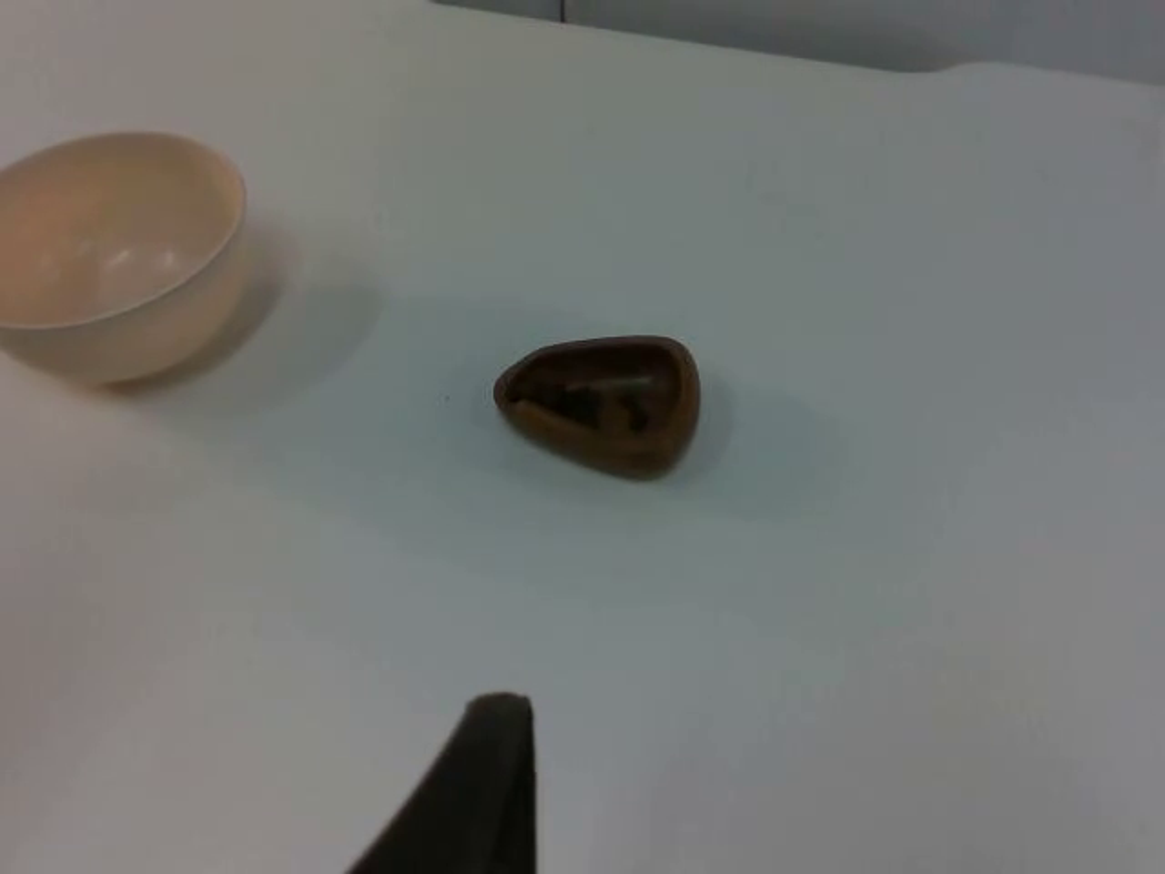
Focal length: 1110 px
In the real world, the longest dimension of the cup is about 9.1 cm.
